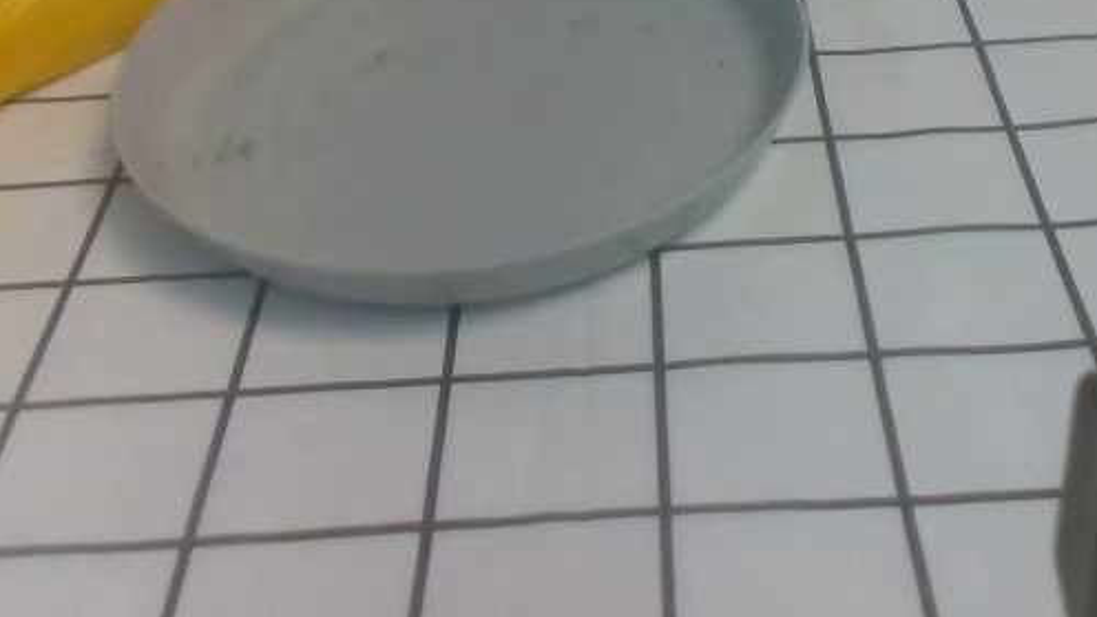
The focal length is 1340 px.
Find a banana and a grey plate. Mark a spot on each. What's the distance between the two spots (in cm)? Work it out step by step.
Banana: at (58, 3), depth ~ 38.5 cm
Grey plate: at (476, 87), depth ~ 38.9 cm
Gap in the image plane ~ 12.0 cm
Depth gap = 38.9 - 38.5 = 0.4 cm
Distance = sqrt(gap in the image plane**2 + depth gap**2) = sqrt(12.0**2 + 0.4**2) = 12.0 cm
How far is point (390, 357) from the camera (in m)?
0.311
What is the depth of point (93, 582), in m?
0.270
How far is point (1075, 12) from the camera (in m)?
0.406
